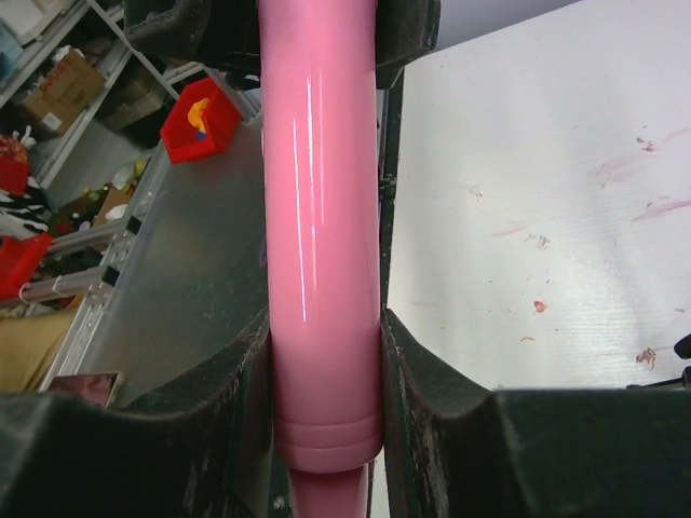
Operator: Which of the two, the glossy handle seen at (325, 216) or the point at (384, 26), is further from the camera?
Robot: The point at (384, 26) lies farther out.
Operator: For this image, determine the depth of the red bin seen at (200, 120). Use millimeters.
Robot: Somewhere near 881 millimeters.
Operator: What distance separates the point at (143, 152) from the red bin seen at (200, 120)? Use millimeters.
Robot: I get 2251 millimeters.
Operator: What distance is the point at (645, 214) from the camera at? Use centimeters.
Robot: Roughly 40.3 centimeters.
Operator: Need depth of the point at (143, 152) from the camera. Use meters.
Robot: Roughly 2.815 meters.
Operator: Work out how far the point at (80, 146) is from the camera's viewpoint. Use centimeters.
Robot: Around 241.2 centimeters.
